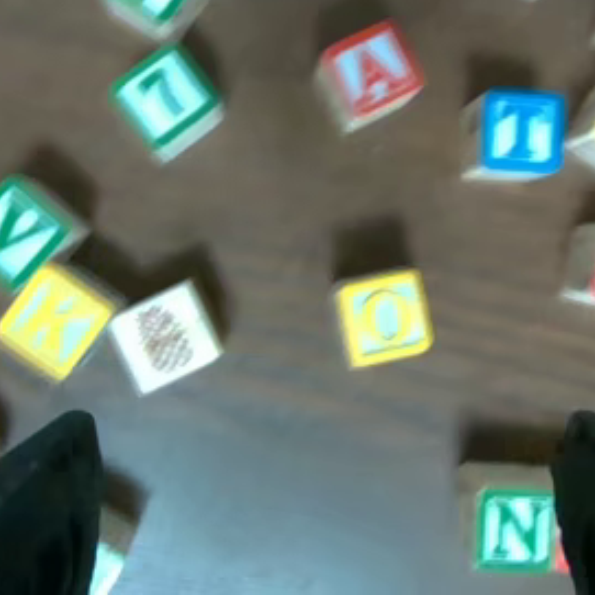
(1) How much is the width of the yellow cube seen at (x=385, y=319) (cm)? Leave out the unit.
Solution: 3.2
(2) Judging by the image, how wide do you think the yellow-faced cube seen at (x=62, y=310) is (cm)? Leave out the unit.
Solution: 3.0
